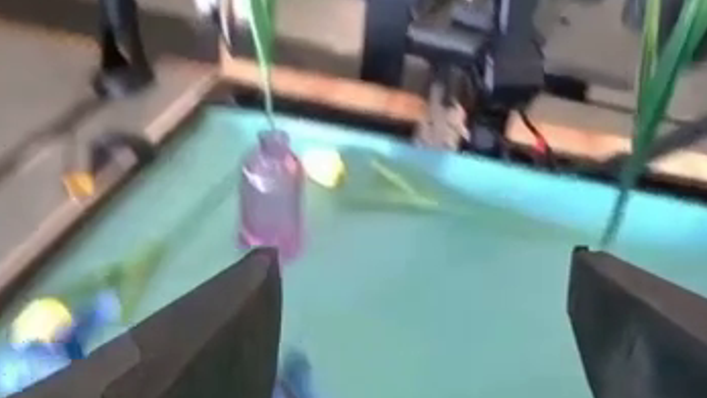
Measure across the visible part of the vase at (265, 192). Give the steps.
Real size: about 5.8 cm
Edges: (240, 192), (301, 194)
Size in pixels = sqrt((301 - 240)^2 + (194 - 192)^2) = 61 px
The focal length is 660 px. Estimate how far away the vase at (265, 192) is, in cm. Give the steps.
Distance from the camera = focal length * real size / size in pixels = 660 * 5.8 / 61 = 62.8 cm
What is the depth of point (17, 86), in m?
2.631
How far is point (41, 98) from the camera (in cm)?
257.7
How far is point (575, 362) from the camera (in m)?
0.580
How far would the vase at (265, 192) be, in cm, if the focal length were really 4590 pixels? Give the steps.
Distance from the camera = focal length * real size / size in pixels = 4590 * 5.8 / 61 = 436.4 cm
